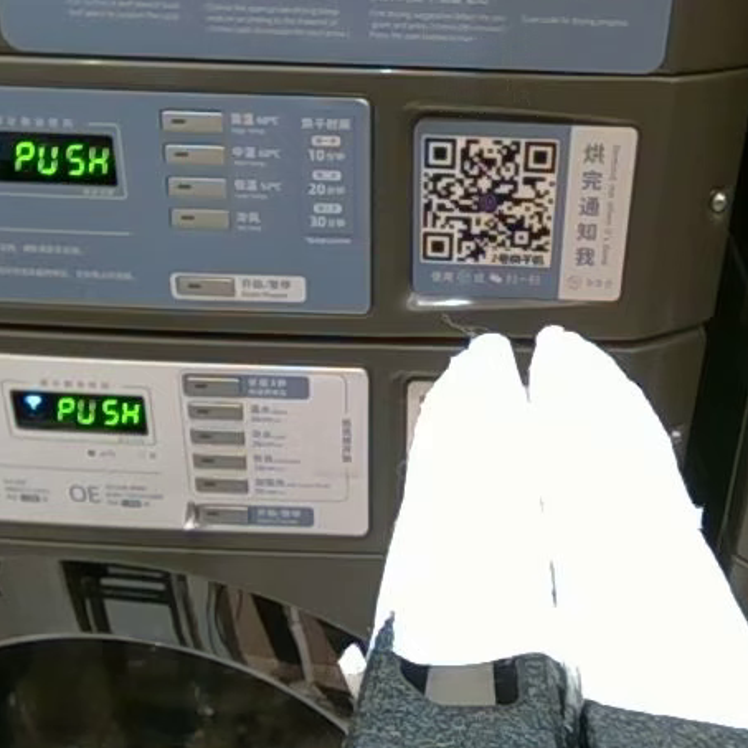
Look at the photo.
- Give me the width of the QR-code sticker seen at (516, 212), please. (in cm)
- 9.9 centimeters
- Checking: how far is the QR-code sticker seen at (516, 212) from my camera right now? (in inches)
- 19.5 inches
